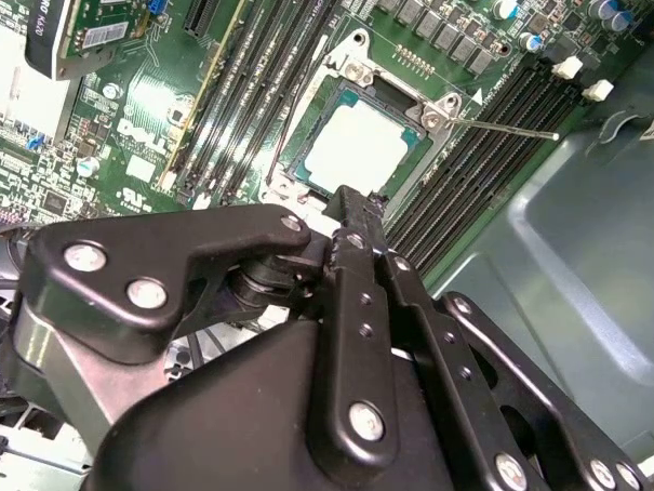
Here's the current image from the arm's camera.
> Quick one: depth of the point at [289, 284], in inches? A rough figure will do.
4 in
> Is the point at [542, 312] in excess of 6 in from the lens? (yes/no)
Yes
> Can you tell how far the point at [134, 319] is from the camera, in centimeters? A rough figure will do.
6 cm
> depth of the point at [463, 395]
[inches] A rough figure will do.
3 in
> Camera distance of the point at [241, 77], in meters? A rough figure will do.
0.20 m
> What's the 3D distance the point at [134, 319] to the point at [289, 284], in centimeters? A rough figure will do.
5 cm
